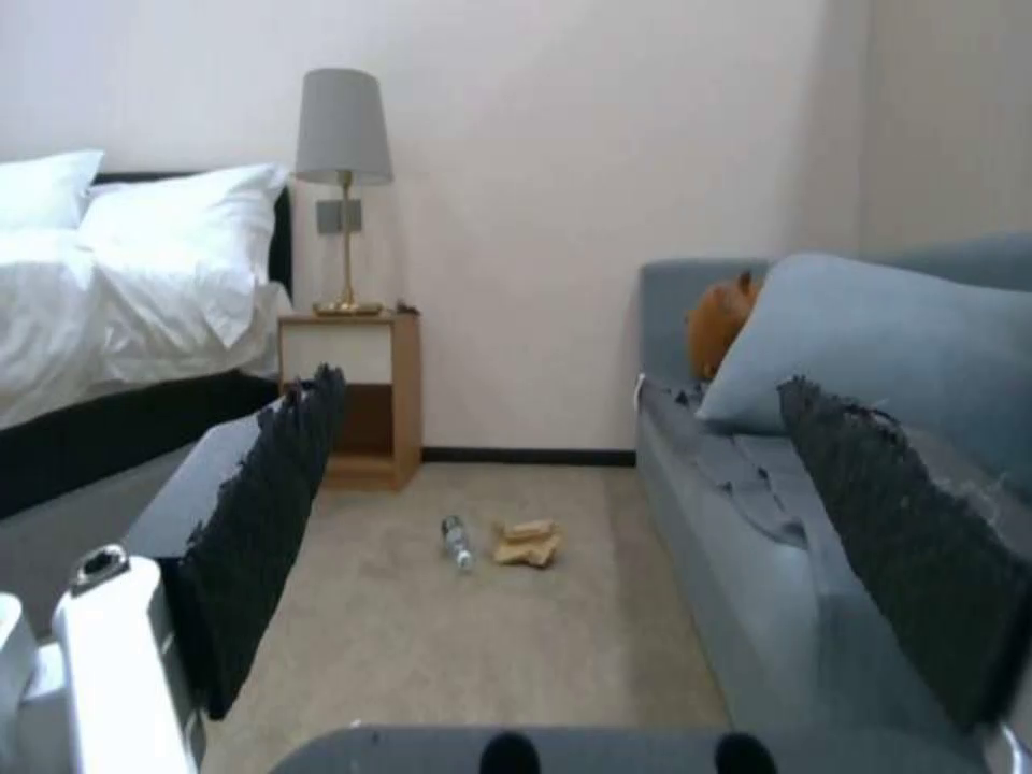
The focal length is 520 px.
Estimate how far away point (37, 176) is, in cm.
185.1
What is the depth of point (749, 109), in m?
1.82
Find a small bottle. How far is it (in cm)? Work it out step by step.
Pixel: (453, 530)
Endpoints: (448, 516), (466, 571)
Size in the image = sqrt((466 - 448)^2 + (571 - 516)^2) = 58 px
Physical size ≈ 13.6 cm
Depth = focal length * physical size / size in the image = 520 * 13.6 / 58 = 121.9 cm
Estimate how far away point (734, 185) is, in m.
1.85
